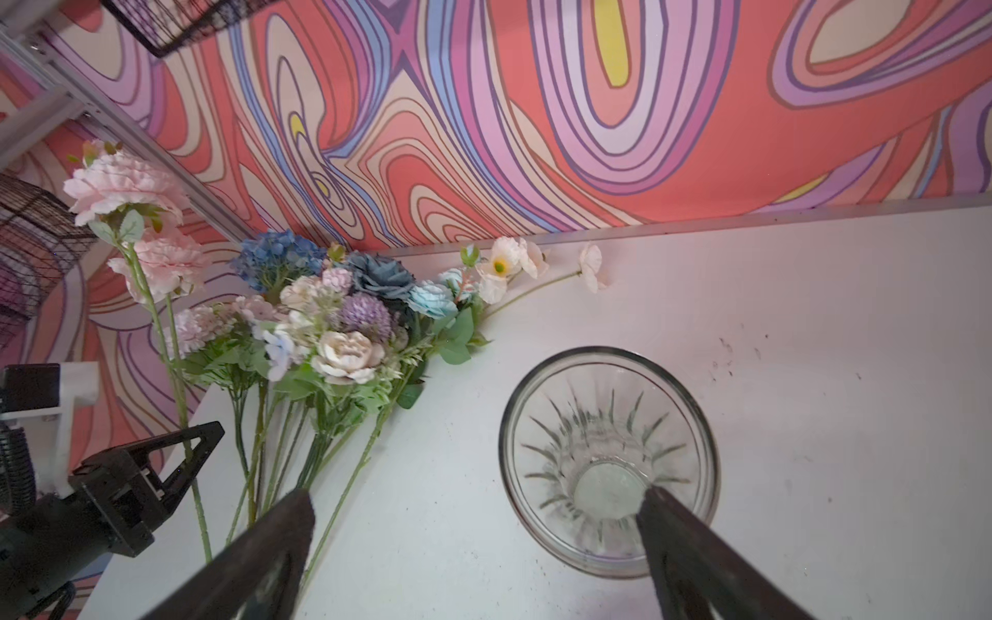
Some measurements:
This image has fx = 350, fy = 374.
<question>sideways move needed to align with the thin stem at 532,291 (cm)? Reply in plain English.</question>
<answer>To line the gripper up with the thin stem at 532,291, it needs to move 8 centimetres right.</answer>
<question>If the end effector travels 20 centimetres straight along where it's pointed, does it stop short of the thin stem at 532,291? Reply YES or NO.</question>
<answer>YES</answer>
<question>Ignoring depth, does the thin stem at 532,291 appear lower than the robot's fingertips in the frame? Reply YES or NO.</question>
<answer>NO.</answer>
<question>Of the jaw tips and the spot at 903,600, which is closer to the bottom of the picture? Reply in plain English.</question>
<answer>The spot at 903,600 is closer to the bottom edge than the jaw tips.</answer>
